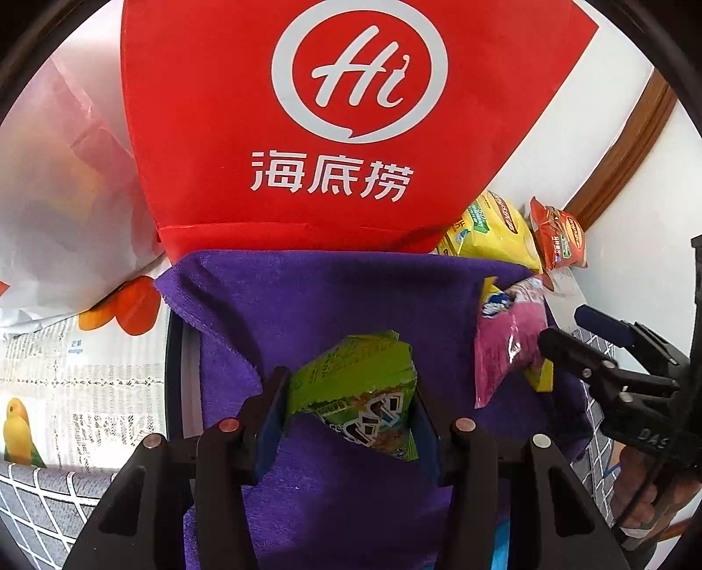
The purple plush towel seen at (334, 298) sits 20 cm from the camera.
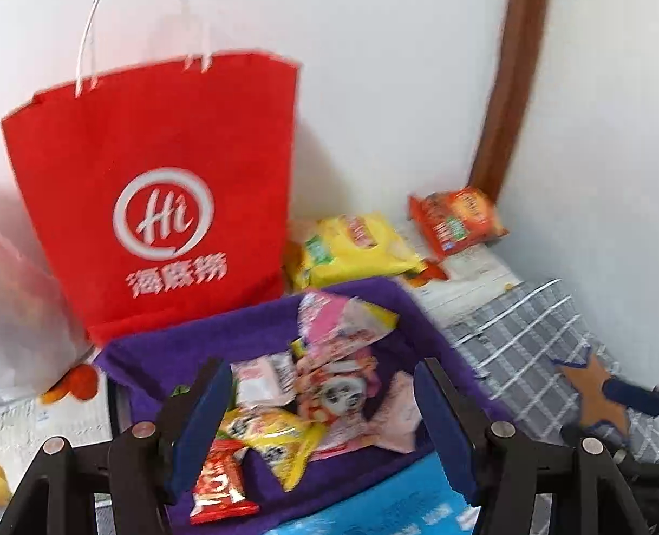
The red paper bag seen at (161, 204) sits 24 cm from the camera.
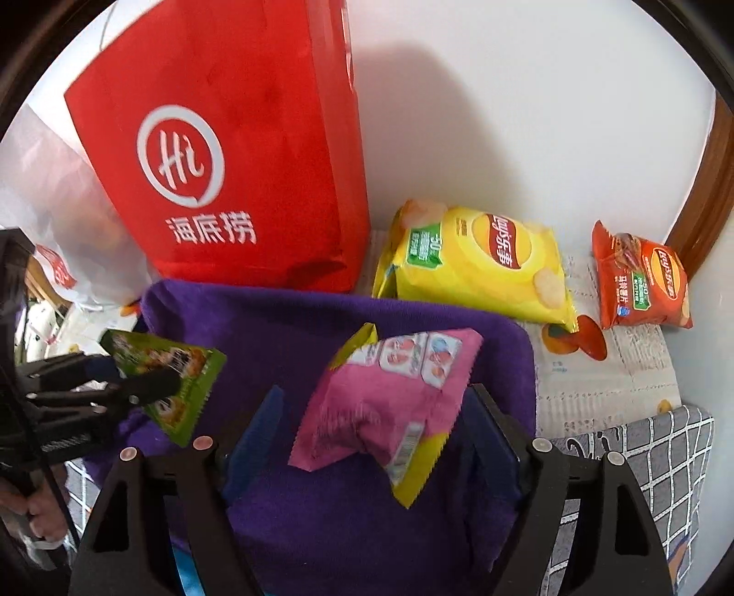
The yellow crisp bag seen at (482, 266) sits 22 cm from the camera.
